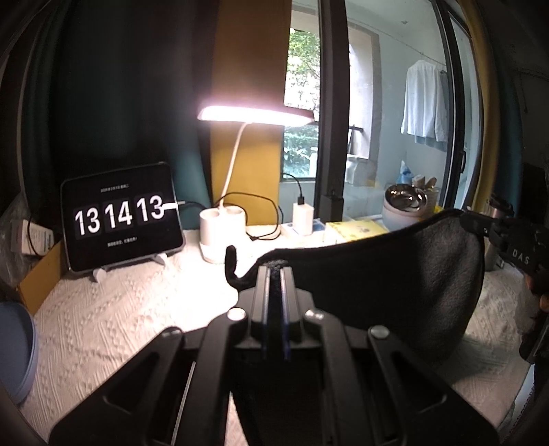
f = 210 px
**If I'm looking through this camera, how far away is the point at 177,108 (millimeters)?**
317 mm

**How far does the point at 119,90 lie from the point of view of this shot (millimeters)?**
270 mm

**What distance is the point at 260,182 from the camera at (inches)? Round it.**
17 in

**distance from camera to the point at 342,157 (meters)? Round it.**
0.59 m

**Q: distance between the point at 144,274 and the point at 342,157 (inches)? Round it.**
23 in

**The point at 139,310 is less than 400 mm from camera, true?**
Yes

